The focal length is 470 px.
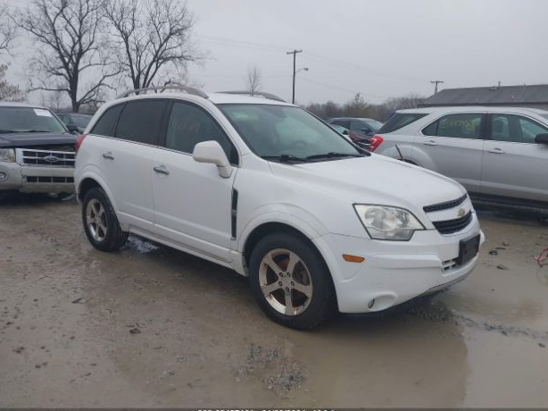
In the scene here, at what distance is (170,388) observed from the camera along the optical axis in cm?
279

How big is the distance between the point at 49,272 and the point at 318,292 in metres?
2.95

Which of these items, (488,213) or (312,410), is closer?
(312,410)

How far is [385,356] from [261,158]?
5.65ft

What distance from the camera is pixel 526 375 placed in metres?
2.98

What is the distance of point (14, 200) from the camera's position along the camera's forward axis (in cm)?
841

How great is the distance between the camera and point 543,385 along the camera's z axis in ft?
9.43

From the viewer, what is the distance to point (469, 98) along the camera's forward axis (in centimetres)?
5483

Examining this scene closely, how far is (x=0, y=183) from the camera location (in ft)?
24.0

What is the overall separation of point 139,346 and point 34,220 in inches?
178

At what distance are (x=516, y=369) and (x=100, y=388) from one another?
2.63 metres

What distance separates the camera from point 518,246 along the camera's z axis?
19.1 ft

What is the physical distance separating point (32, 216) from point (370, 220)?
19.4 feet

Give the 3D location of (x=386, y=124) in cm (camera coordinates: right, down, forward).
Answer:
(201, -145, 838)

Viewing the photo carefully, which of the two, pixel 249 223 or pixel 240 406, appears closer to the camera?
pixel 240 406

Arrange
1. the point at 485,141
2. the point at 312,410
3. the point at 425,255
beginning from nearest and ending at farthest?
the point at 312,410
the point at 425,255
the point at 485,141

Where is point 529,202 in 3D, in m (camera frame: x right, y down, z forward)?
(3.73, -0.05, 6.81)

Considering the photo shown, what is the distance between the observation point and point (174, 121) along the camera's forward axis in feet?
14.6

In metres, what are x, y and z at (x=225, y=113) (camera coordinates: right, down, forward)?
(-0.42, -0.79, 4.05)

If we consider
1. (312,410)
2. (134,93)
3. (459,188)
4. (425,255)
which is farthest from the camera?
(134,93)

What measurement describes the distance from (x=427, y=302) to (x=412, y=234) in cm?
118

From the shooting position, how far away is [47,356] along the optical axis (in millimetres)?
3103

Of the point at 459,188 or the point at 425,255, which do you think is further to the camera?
the point at 459,188
